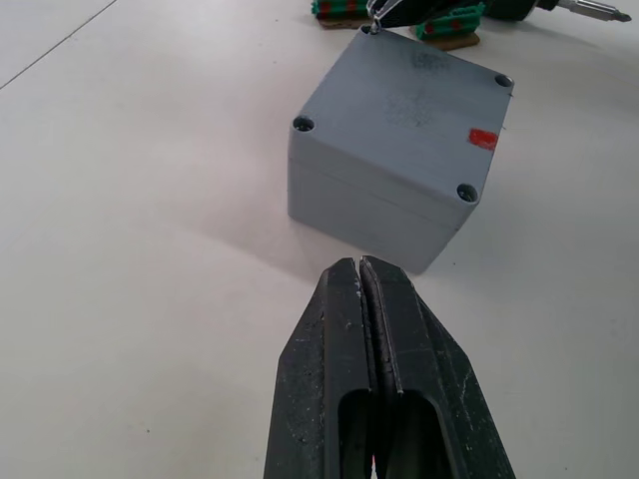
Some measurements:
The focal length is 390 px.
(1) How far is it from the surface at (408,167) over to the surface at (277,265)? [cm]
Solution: roughly 6.6 cm
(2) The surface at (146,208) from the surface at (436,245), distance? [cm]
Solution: roughly 11.9 cm
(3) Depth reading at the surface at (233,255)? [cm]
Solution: roughly 15.8 cm
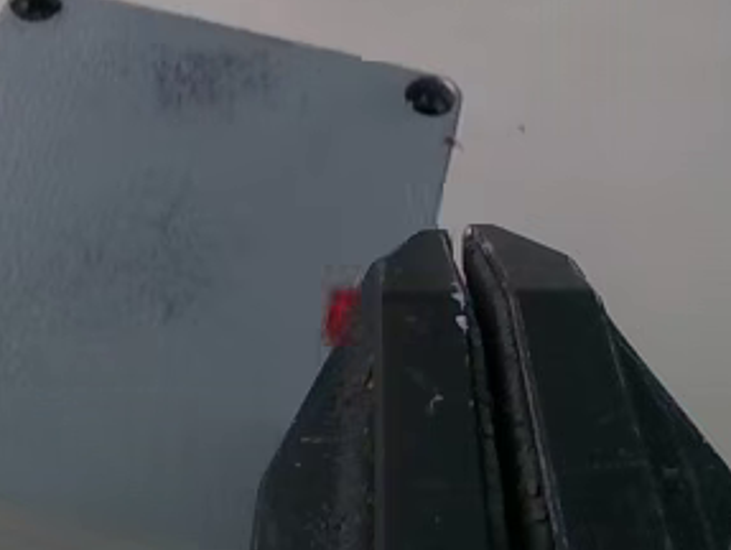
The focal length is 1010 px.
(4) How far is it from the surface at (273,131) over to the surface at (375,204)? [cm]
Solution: roughly 1.7 cm
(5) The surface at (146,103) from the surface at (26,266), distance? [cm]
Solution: roughly 2.8 cm
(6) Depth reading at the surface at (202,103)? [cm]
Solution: roughly 13.2 cm
